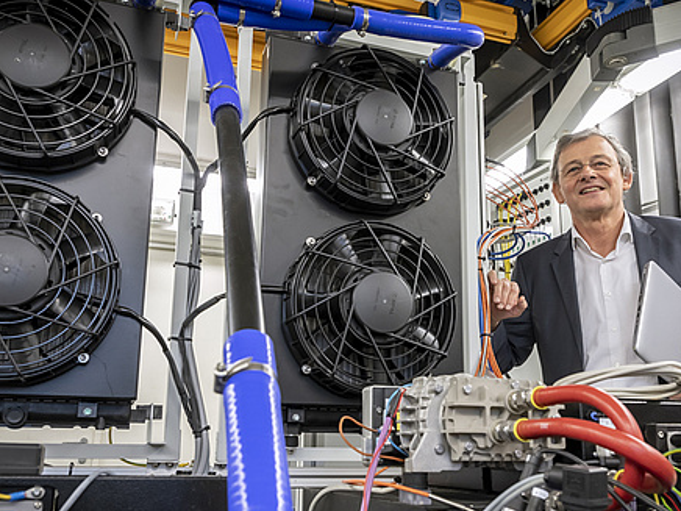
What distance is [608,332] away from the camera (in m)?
1.77

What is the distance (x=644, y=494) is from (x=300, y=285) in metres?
0.80

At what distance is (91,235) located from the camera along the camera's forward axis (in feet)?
4.20

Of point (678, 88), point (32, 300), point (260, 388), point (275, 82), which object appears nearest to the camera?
point (260, 388)

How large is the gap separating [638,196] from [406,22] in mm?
2354

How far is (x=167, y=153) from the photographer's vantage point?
4.32m

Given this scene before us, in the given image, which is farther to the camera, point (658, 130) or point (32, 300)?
point (658, 130)

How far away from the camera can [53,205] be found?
1264mm

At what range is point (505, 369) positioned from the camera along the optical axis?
1896mm

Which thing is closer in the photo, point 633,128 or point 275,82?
point 275,82

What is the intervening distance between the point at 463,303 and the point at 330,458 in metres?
0.42

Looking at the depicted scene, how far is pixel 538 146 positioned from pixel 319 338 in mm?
1360

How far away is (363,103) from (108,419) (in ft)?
2.52

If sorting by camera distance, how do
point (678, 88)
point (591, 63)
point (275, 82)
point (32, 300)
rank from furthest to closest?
point (678, 88)
point (591, 63)
point (275, 82)
point (32, 300)

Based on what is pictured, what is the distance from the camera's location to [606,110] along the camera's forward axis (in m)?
2.43

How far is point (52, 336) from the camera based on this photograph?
1.23m

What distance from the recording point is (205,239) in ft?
13.6

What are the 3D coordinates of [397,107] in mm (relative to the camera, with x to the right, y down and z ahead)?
(120, -310, 1484)

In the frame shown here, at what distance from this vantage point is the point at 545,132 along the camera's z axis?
2320mm

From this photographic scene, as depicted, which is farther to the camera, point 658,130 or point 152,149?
point 658,130

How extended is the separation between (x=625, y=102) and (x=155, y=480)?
207 cm

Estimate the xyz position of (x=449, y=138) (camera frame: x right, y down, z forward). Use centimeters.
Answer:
(24, -26, 157)

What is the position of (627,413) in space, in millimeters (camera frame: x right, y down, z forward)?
(282, 155, 691)
